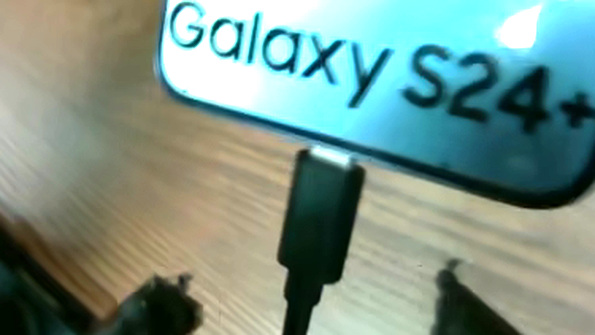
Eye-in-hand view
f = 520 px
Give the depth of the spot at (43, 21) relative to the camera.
0.412 m

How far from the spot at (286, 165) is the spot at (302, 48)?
0.238 m

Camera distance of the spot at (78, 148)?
0.396 m

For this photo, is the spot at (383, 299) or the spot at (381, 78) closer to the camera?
the spot at (381, 78)

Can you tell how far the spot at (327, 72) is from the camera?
0.078 m

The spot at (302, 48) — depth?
0.079 m

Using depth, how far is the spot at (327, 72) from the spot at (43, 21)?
0.408 m

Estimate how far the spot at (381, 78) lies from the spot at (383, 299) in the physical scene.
0.237 m

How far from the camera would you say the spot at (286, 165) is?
0.317 m

